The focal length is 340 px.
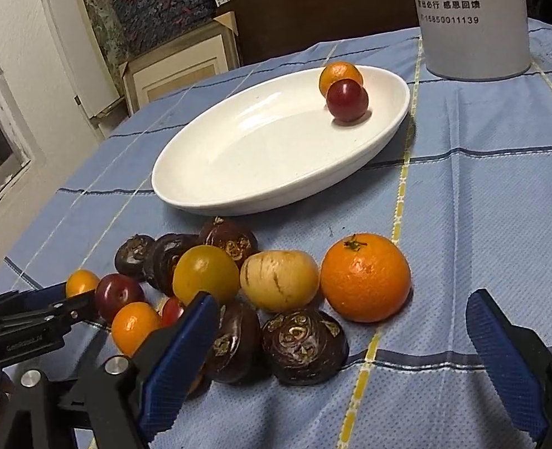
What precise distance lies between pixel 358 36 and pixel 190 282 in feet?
3.675

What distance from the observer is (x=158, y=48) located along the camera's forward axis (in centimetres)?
127.6

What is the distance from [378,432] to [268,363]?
0.060m

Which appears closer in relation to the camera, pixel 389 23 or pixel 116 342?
pixel 116 342

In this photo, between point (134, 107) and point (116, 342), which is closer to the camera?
point (116, 342)

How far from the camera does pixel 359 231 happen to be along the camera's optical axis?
217mm

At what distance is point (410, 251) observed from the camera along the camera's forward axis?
18.8cm

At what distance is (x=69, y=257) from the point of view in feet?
1.166

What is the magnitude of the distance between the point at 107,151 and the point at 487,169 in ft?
2.027

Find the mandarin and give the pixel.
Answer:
[366, 277]

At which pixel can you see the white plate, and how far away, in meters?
(231, 167), 0.335 meters

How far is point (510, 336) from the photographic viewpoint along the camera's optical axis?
7.4 cm

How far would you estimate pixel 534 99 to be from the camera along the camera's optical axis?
247mm

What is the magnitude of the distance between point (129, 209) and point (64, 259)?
10.7 cm

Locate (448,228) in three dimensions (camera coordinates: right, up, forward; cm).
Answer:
(10.3, -0.3, 18.7)

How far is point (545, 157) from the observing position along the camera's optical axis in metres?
0.191

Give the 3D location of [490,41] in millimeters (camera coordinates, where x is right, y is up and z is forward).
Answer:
(219, 194, 272)

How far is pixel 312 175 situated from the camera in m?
0.213

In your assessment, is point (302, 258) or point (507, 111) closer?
point (302, 258)
